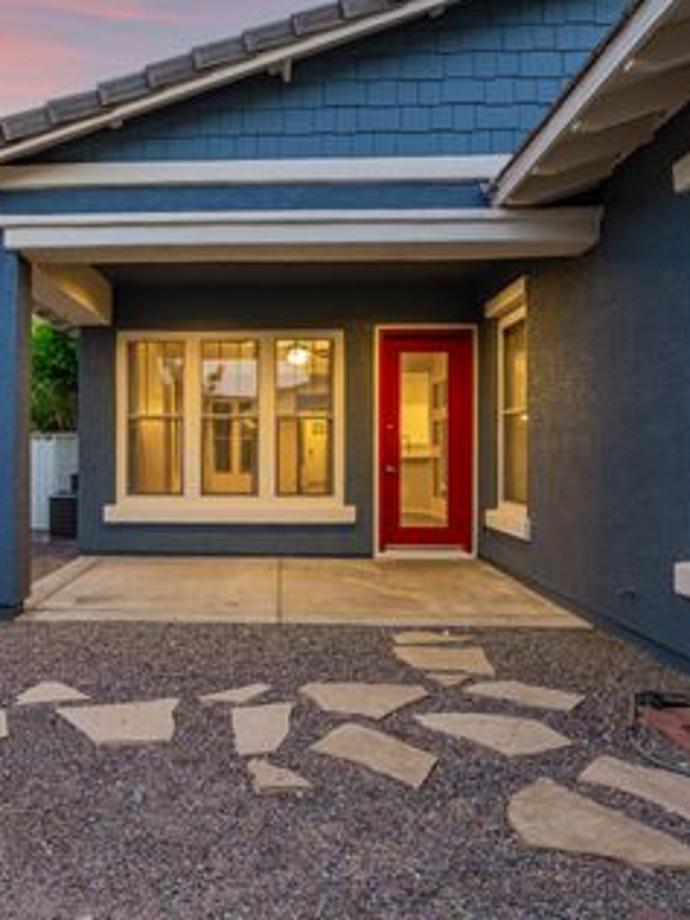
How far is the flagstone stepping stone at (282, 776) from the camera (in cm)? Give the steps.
Opposite edges: (250, 783), (311, 783)
Physical size ≈ 21.4 cm
Size in pixels = 311 - 250 = 61 px
Focal length ≈ 800 px
Distance from the camera = focal length * physical size / size in pixels = 800 * 21.4 / 61 = 280.7 cm
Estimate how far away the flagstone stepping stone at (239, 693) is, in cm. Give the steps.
Opposite edges: (202, 703), (270, 688)
Physical size ≈ 32.8 cm
Size in pixels = sqrt((270 - 202)^2 + (703 - 688)^2) = 70 px
Distance from the camera = focal length * physical size / size in pixels = 800 * 32.8 / 70 = 374.9 cm
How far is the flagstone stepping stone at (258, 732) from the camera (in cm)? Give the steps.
Opposite edges: (231, 724), (290, 724)
Physical size ≈ 24.9 cm
Size in pixels = 290 - 231 = 59 px
Distance from the camera = focal length * physical size / size in pixels = 800 * 24.9 / 59 = 337.6 cm
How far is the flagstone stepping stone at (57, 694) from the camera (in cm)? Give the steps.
Opposite edges: (15, 698), (89, 696)
Physical size ≈ 34.9 cm
Size in pixels = sqrt((89 - 15)^2 + (698 - 696)^2) = 74 px
Distance from the camera = focal length * physical size / size in pixels = 800 * 34.9 / 74 = 377.3 cm
